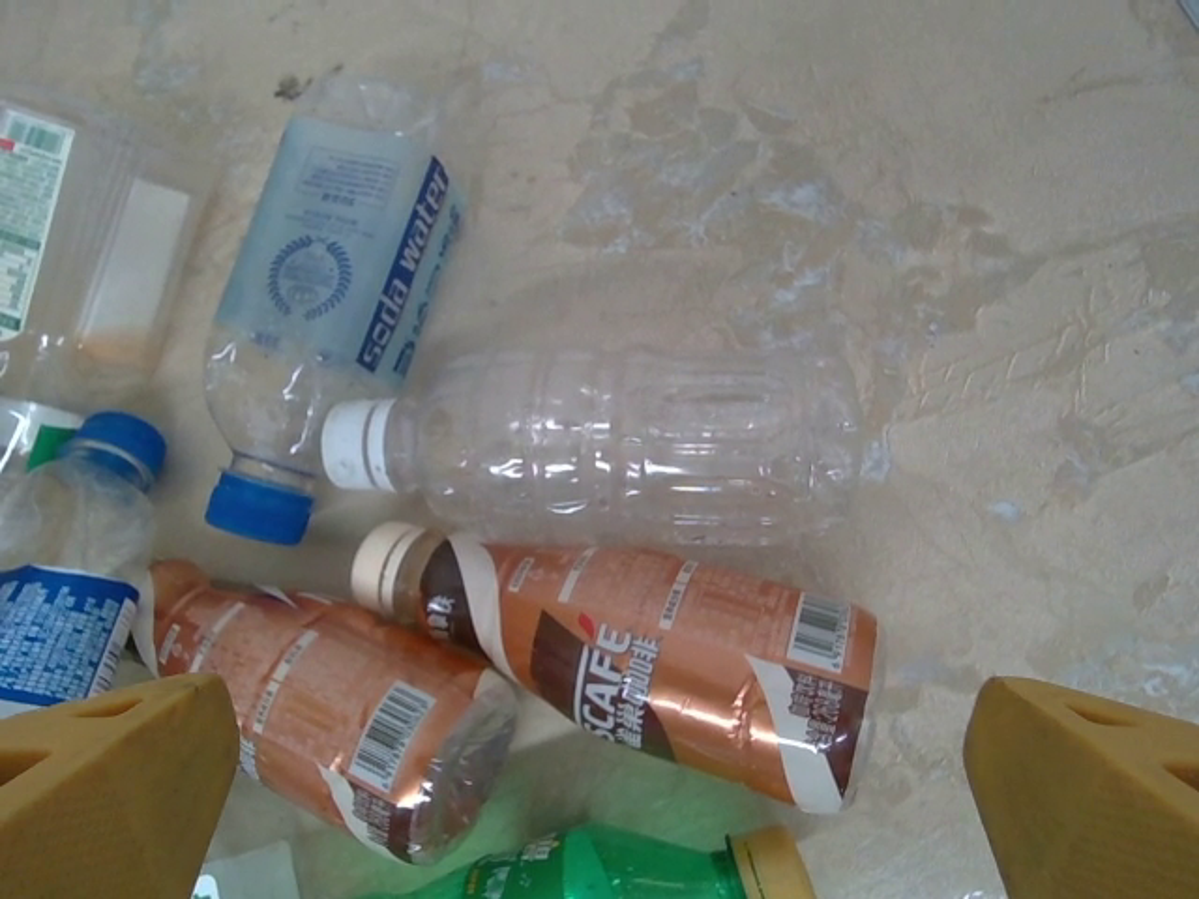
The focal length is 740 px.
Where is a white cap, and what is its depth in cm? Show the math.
Location: (356, 426)
Opposite edges: (357, 402), (359, 490)
Size in the image = √((359 - 357)² + (490 - 402)²) = 88 px
Actual size ≈ 2.9 cm
Depth = focal length · actual size / size in the image = 740 · 2.9 / 88 = 24.4 cm
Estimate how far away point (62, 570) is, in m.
0.221
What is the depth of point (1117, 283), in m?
0.253
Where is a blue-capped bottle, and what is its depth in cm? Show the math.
Location: (323, 313)
Opposite edges: (241, 534), (404, 91)
Size in the image = √((404 - 241)² + (534 - 91)²) = 472 px
Actual size ≈ 16.0 cm
Depth = focal length · actual size / size in the image = 740 · 16.0 / 472 = 25.1 cm
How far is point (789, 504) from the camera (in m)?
0.203
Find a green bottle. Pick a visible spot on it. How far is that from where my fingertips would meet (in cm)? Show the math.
Where the fingertips would meet: at (600, 710), depth ≈ 9.4 cm
Green bottle: at (589, 862), depth ≈ 20.4 cm
Ahead = object depth - fingertip depth = 20.4 - 9.4 = 11.0 cm
Right of the fingertips ≈ -0.2 cm
Down from the fingertips ≈ 8.2 cm
Straight-line distance = √(ahead² + right² + down²) = √(11.0² + (-0.2)² + 8.2²) = 13.7 cm
